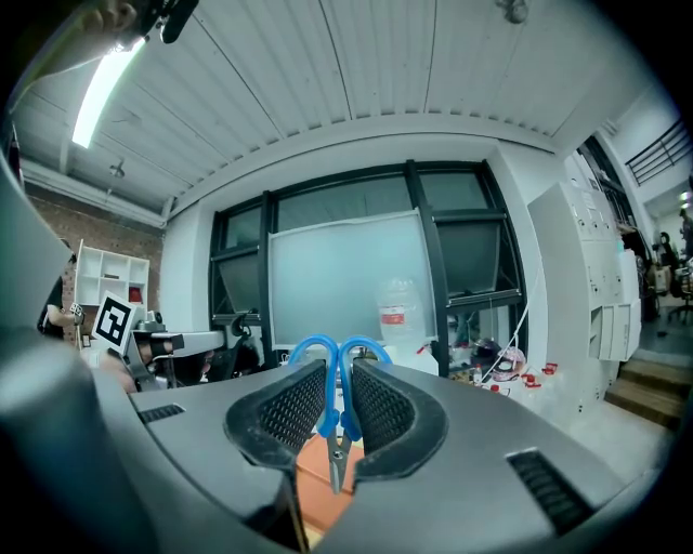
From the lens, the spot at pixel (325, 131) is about 1.29 m away.
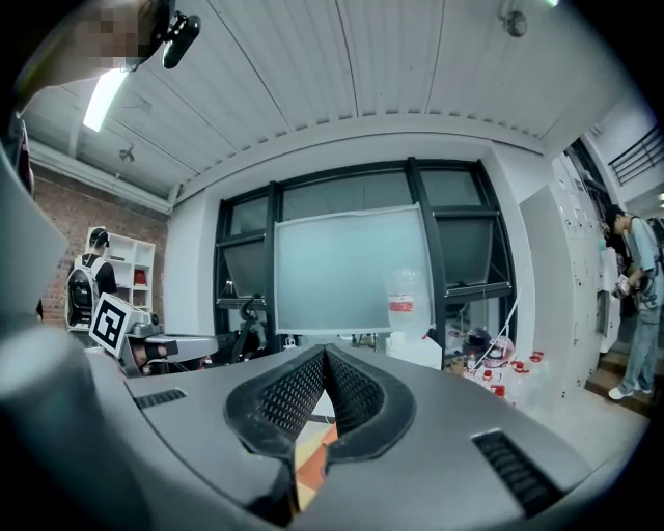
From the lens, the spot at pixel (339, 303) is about 1.53 m away.
